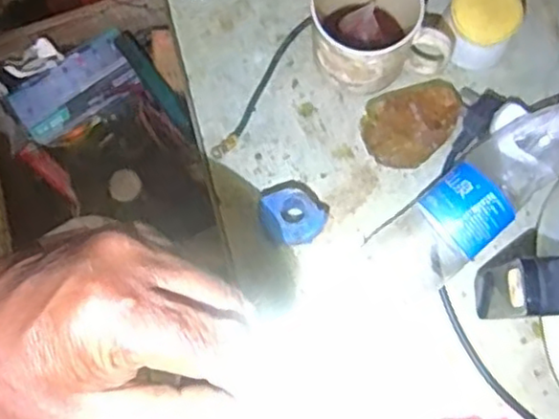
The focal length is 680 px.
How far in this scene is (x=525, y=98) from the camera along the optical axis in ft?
1.906

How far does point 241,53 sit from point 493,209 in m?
0.259

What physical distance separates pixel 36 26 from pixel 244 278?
1.152 ft

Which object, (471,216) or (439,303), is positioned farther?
(439,303)

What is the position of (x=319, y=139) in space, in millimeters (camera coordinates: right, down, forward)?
(34, -60, 579)

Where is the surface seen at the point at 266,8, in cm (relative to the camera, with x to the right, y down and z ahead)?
(-1.1, -17.9, 60.4)

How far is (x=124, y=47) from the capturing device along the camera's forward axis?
714 mm

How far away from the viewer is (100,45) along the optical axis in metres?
0.714

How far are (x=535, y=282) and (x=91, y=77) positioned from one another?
49.8 centimetres

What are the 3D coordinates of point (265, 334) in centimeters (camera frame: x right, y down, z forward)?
(-1.0, 10.0, 55.3)

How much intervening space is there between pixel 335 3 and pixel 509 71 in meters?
0.167

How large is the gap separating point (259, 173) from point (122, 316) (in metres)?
0.350

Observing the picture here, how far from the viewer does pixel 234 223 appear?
569 millimetres

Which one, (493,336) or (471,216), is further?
(493,336)

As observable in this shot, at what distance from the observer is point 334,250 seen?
55.8 centimetres

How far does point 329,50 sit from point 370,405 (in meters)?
0.272

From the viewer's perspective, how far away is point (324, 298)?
55.3 centimetres

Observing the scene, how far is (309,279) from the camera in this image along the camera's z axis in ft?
1.832

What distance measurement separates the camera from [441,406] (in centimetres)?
51.8

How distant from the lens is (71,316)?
237 mm
